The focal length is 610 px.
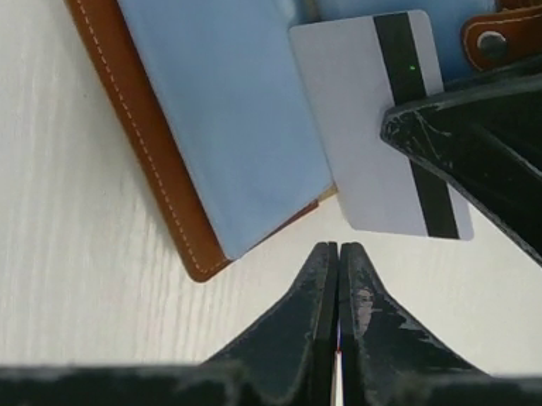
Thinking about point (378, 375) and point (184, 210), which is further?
point (184, 210)

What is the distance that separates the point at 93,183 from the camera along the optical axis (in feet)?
0.676

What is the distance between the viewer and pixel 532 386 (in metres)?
0.032

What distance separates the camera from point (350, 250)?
0.135 m

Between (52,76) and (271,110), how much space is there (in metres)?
0.069

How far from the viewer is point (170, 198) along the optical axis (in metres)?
0.204

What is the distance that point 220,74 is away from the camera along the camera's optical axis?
0.199 meters

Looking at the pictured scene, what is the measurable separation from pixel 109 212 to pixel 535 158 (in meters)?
0.136

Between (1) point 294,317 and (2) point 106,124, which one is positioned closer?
(1) point 294,317

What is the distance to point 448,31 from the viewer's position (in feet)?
0.591

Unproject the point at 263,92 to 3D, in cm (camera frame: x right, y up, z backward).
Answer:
(-0.2, 3.8, -20.7)

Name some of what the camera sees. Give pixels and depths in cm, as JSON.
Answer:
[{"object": "greyish credit card", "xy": [360, 107], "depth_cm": 20.4}, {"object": "card holder", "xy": [219, 93], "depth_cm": 20.1}]

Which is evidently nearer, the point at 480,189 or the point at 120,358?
the point at 480,189

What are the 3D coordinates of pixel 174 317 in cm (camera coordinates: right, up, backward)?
(-3.4, -4.2, -22.9)

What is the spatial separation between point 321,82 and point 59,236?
9.9 centimetres

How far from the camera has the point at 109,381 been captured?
35 millimetres

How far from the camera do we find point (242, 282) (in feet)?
0.776
